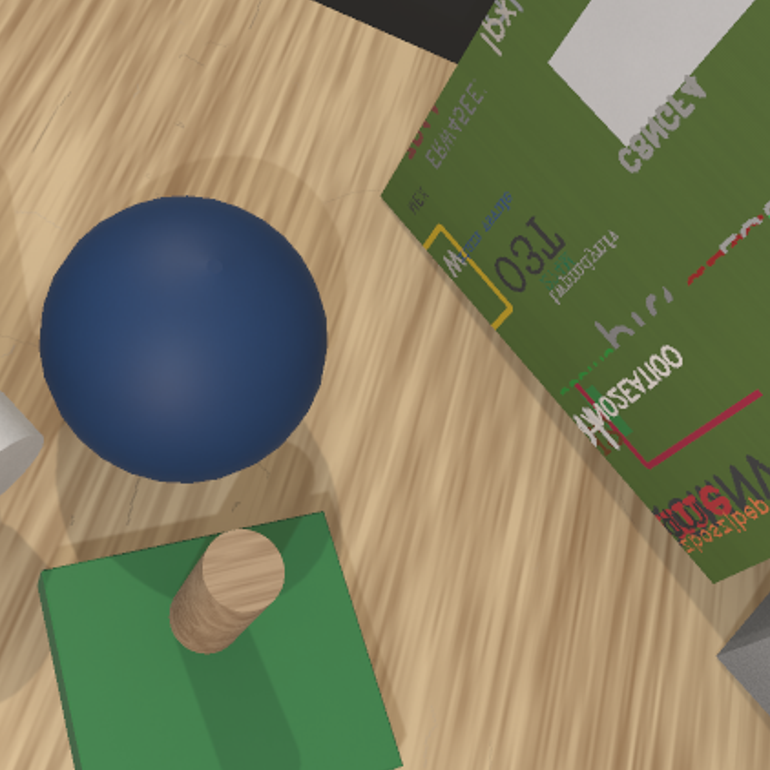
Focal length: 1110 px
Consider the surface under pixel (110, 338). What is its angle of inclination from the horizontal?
approximately 49 deg
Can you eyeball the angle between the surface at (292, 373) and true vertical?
approximately 38 deg
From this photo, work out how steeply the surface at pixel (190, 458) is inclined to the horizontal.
approximately 79 deg
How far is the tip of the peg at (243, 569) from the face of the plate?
approximately 38 millimeters
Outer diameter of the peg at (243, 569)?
approximately 17 millimeters
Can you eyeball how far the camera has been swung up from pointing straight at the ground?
approximately 33 deg
